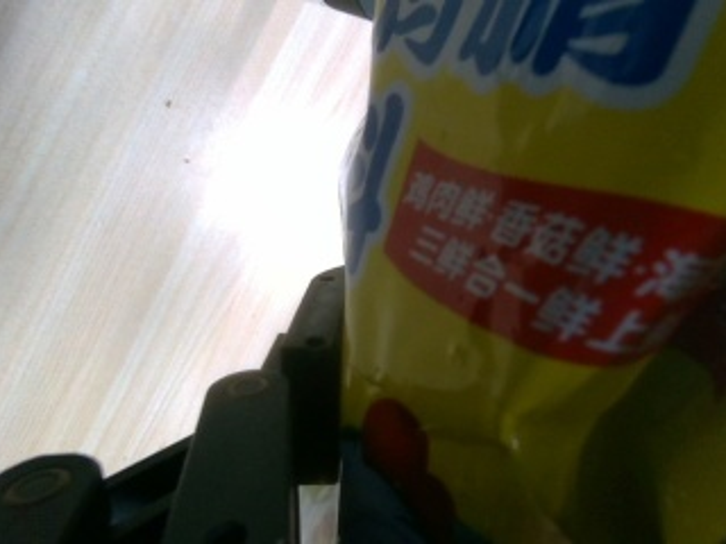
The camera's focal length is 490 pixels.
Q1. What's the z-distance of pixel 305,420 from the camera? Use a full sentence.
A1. In this image, the depth of pixel 305,420 is roughly 0.082 m.

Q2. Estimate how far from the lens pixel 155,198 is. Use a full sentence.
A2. Pixel 155,198 is at a depth of 0.216 m.

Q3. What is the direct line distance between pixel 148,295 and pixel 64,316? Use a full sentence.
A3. As the crow flies, pixel 148,295 to pixel 64,316 is 0.039 m.

